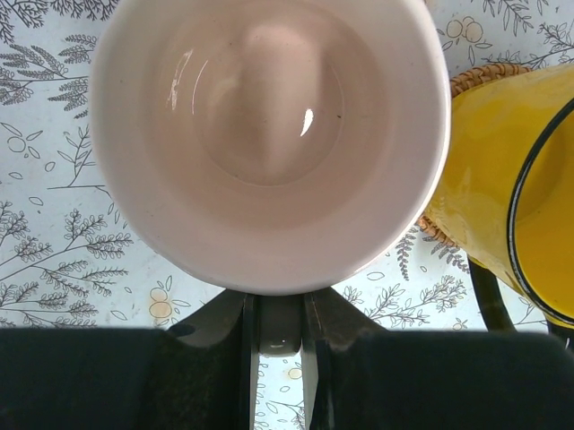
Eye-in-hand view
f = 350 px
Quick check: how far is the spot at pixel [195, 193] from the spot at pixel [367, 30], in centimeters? About 7.2 cm, straight-line.
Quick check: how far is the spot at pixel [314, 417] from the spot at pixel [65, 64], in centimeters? About 18.4 cm, straight-line.
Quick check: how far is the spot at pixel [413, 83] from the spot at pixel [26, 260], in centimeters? About 20.9 cm, straight-line.
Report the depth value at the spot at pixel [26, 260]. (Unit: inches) I'd estimate 7.4 in.
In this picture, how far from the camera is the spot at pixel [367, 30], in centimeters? It's roughly 10.0 cm from the lens.
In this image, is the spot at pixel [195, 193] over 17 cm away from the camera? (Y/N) N
